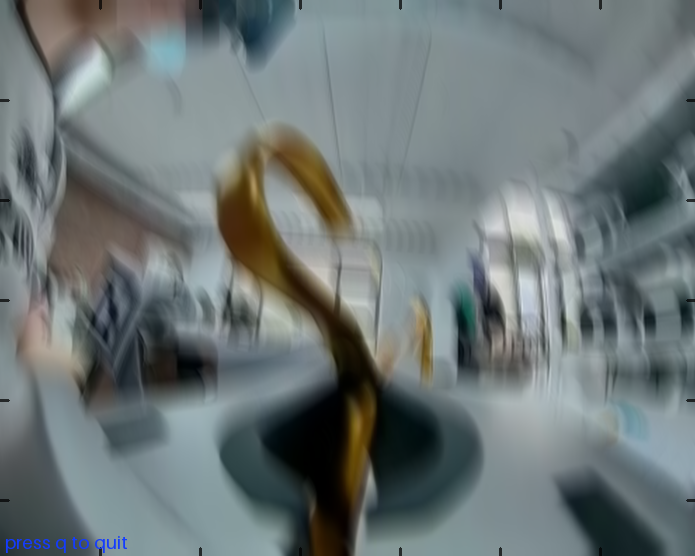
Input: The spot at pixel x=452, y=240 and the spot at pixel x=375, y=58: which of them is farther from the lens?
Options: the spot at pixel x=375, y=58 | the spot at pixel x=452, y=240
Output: the spot at pixel x=452, y=240
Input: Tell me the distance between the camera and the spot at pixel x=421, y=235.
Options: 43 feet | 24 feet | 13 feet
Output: 13 feet
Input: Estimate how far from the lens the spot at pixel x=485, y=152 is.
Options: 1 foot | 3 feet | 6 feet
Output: 6 feet
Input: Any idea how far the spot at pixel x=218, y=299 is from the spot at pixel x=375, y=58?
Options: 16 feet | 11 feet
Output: 16 feet
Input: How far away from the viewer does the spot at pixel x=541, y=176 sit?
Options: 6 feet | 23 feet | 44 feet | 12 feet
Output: 12 feet
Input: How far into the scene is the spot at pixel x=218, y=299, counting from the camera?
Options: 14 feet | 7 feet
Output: 14 feet
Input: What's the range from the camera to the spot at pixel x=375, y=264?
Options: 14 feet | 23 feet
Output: 14 feet
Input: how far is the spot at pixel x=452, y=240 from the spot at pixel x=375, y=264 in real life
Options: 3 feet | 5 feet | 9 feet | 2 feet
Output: 5 feet
